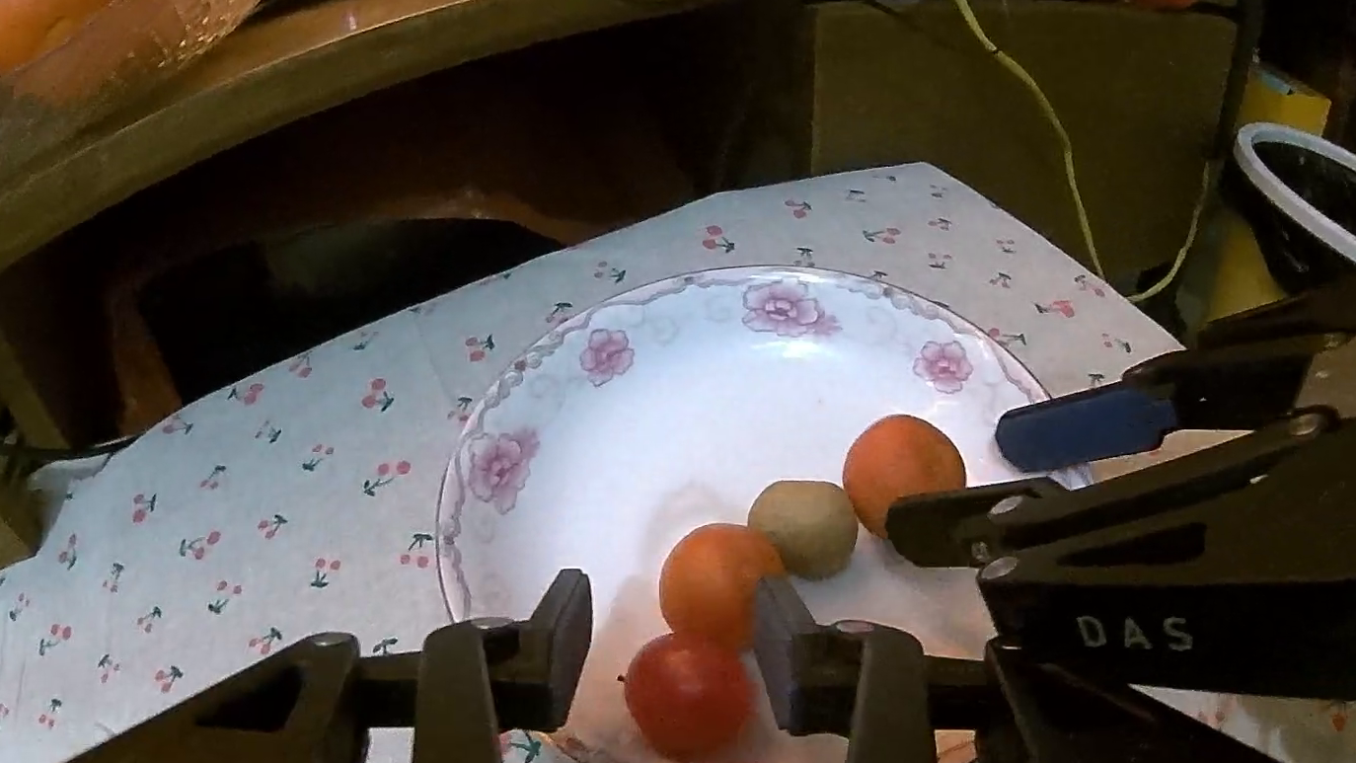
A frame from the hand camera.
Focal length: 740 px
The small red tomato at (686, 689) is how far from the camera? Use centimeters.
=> It's about 14.2 cm away.
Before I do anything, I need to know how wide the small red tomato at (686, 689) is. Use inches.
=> Looks like 1.0 in.
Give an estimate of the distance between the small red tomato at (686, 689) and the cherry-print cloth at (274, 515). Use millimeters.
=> Around 167 mm.
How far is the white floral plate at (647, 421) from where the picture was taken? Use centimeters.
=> The white floral plate at (647, 421) sits about 23.5 cm away.
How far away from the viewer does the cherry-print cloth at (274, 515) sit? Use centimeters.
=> Maybe 22.9 cm.
